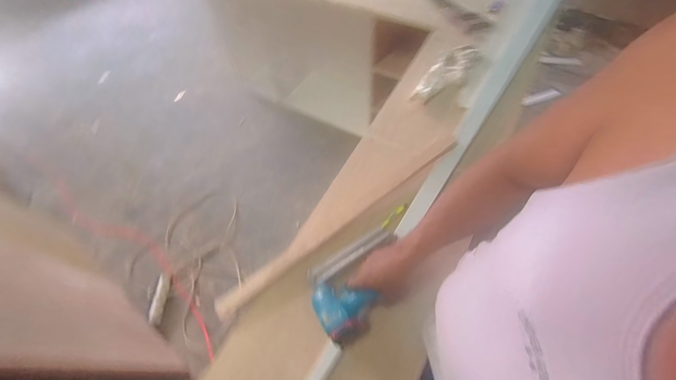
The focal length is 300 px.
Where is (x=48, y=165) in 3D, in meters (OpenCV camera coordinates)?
(-1.703, -0.144, 1.792)

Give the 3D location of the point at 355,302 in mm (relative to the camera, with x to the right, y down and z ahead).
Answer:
(33, 220, 593)

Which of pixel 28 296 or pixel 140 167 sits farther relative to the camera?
pixel 140 167

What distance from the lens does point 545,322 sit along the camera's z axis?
0.215 metres

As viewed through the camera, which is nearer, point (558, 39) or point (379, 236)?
point (379, 236)

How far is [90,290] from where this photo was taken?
1233 mm

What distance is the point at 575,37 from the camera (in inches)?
80.50

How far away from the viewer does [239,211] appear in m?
1.750

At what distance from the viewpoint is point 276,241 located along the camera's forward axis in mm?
1564

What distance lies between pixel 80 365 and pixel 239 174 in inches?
47.79

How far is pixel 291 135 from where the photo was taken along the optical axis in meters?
1.945

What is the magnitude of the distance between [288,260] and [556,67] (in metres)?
2.336

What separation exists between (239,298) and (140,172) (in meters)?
1.745

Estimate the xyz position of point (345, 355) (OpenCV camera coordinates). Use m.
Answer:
(0.015, 0.338, 0.623)

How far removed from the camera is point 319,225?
2.438 feet

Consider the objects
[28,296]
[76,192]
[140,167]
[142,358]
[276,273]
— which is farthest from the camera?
[140,167]

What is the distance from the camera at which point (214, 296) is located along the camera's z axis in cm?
143.2

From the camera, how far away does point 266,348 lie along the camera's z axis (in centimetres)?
63.2

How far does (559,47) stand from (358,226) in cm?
231.7

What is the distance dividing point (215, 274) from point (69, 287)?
54.3 centimetres

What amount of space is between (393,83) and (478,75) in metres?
0.504

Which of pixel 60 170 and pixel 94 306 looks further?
pixel 60 170

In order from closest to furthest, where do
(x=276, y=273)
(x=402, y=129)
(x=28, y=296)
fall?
(x=276, y=273) → (x=402, y=129) → (x=28, y=296)
